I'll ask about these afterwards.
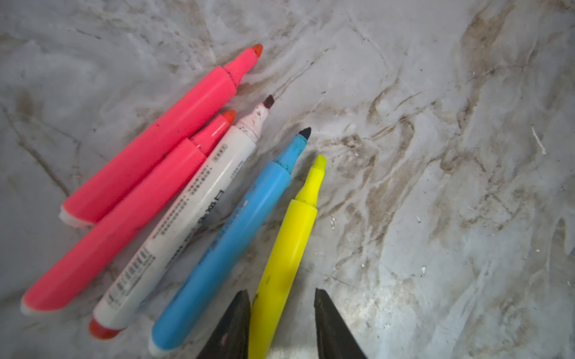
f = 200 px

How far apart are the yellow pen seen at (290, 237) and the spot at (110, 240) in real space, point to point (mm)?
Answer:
81mm
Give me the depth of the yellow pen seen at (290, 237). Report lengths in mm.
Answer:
96mm
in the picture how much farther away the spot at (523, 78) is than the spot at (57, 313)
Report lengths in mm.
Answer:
35mm
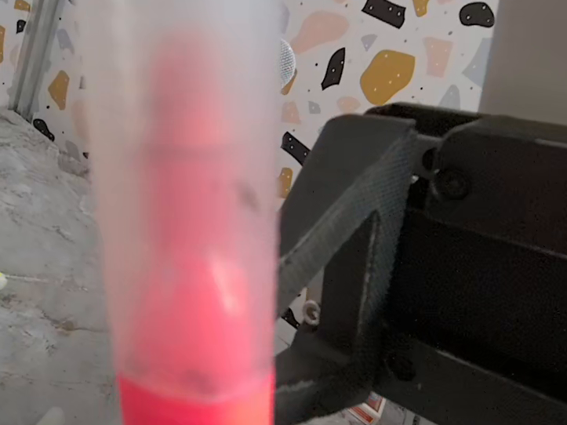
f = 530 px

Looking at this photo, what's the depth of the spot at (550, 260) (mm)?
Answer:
115mm
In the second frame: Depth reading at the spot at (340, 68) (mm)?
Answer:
707mm
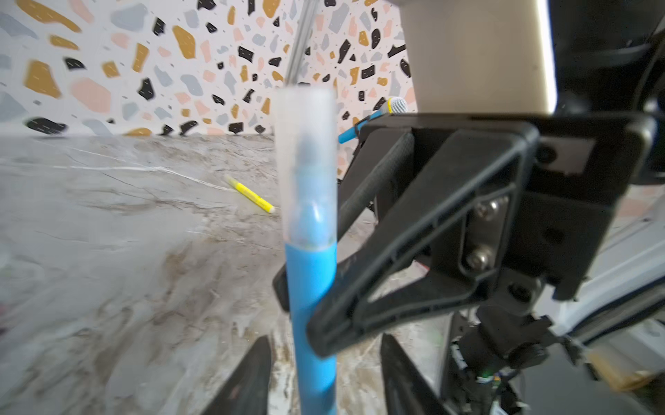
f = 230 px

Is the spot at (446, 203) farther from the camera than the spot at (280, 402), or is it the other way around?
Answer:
the spot at (280, 402)
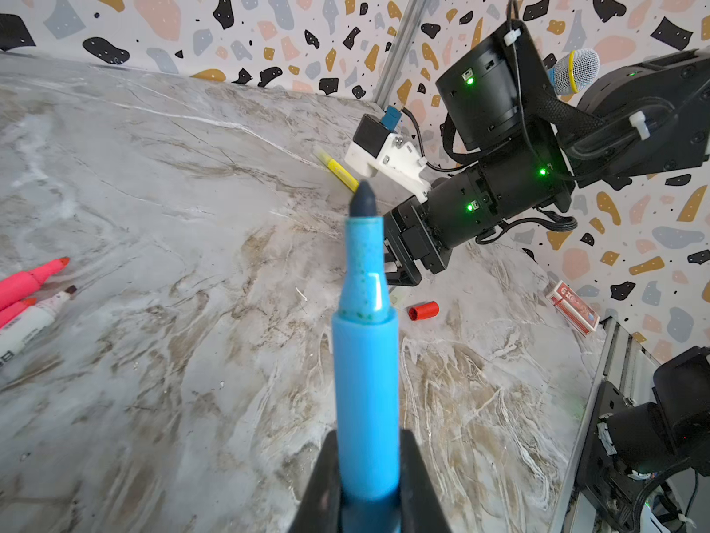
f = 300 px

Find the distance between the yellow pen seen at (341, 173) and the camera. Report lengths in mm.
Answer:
477mm
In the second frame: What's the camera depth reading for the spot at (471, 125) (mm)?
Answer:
121mm
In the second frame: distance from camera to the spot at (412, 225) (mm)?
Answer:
131mm
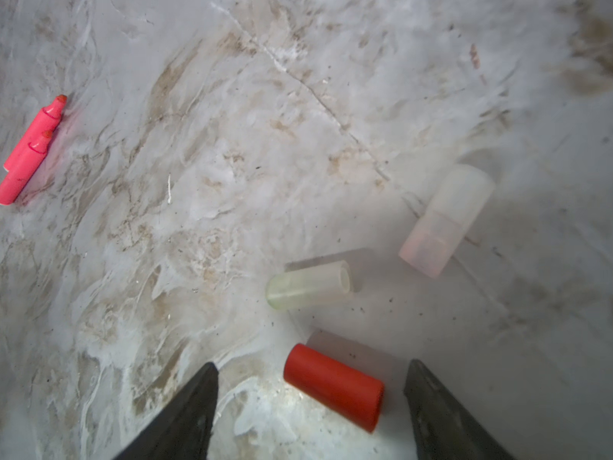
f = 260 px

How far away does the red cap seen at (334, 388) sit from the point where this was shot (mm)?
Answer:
97mm
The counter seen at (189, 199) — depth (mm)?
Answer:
164mm
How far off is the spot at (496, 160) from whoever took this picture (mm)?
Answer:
89mm
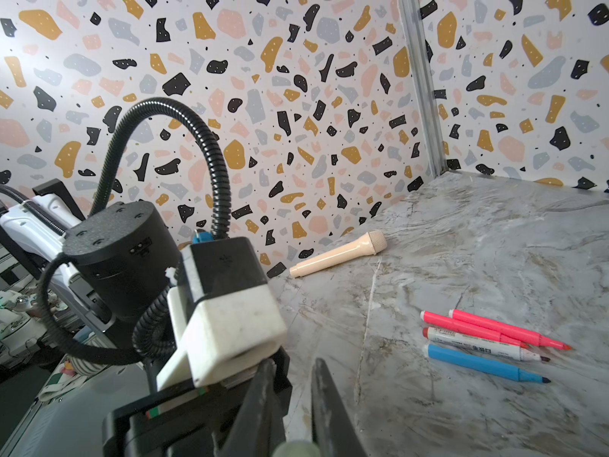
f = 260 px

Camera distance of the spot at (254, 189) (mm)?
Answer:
670mm
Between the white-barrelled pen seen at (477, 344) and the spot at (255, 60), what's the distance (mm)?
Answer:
655mm
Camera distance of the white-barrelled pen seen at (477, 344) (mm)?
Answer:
338mm
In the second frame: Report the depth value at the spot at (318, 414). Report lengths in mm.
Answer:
127mm
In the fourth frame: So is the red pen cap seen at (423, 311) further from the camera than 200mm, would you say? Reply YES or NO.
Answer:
YES
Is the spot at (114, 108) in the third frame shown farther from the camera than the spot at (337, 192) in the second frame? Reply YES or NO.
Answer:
YES
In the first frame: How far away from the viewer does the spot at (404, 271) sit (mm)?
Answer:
114mm
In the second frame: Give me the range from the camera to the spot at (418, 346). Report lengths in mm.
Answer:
134mm
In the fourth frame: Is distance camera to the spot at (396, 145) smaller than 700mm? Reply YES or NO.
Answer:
YES
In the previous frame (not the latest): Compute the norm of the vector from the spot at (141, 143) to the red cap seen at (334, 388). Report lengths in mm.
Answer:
201mm
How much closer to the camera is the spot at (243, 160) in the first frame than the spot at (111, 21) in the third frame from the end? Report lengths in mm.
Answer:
334mm
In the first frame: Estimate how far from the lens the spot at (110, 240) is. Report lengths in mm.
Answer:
91mm
